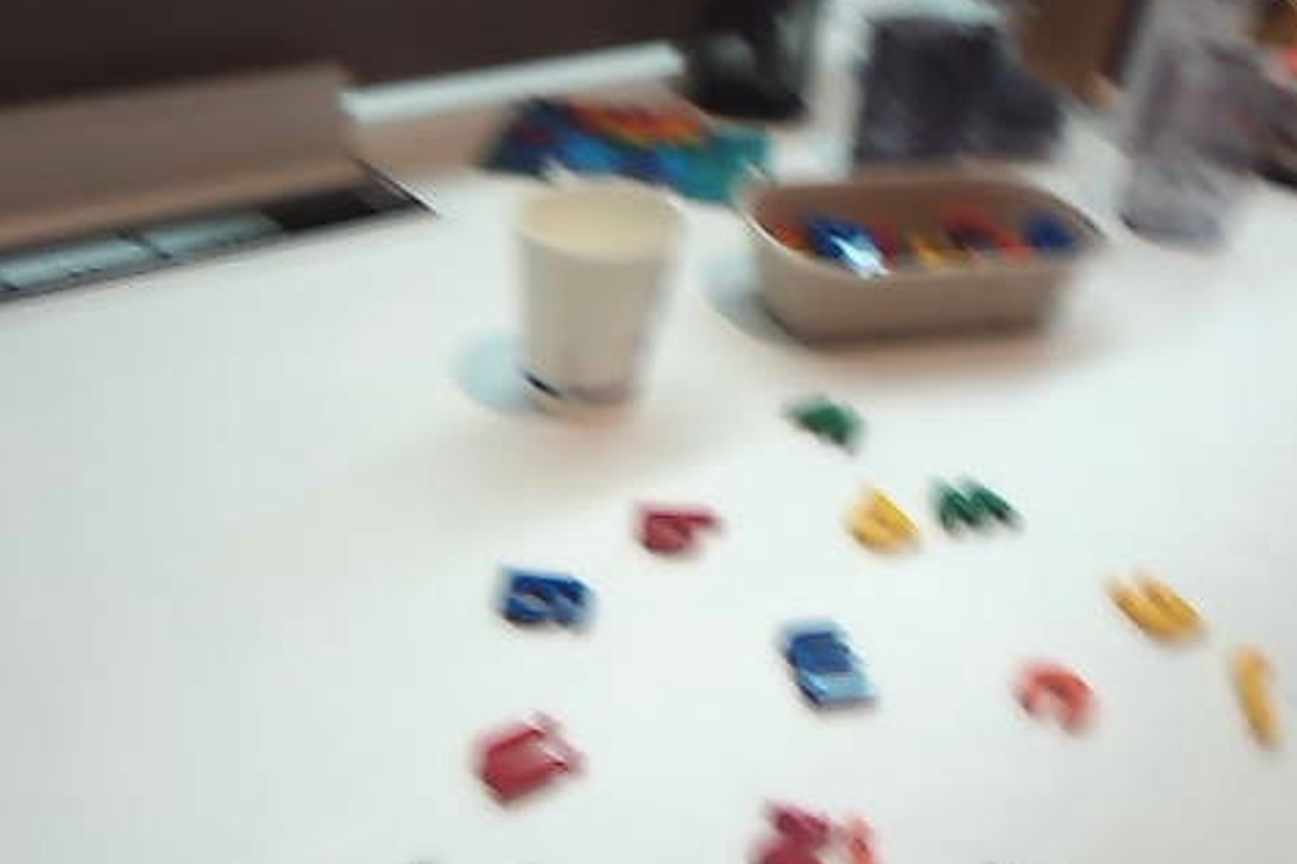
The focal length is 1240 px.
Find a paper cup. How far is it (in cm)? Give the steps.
Location: (577, 338)
Endpoints: (600, 185), (600, 407)
Apparent size = 407 - 185 = 222 px
Physical size ≈ 9.6 cm
Distance from the camera = focal length × physical size / apparent size = 1240 × 9.6 / 222 = 53.6 cm
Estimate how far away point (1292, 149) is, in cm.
85.8
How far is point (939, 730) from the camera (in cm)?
40.2
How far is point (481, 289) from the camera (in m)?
0.625
